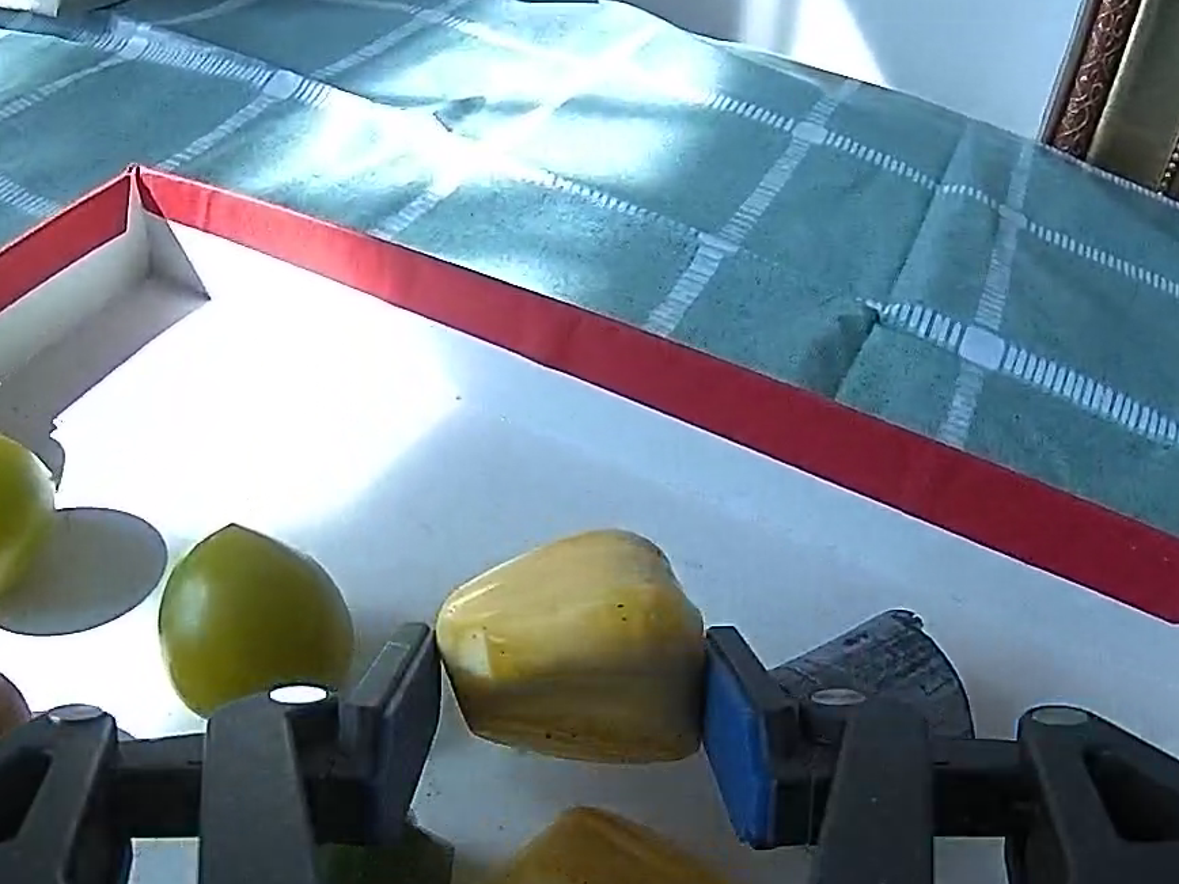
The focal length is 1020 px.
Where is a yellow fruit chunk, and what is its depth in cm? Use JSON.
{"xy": [573, 642], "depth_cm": 12.5}
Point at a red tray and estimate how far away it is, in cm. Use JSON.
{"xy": [713, 405], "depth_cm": 22.3}
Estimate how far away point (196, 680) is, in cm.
16.1
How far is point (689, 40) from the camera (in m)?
0.443
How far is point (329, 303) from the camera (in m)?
0.254
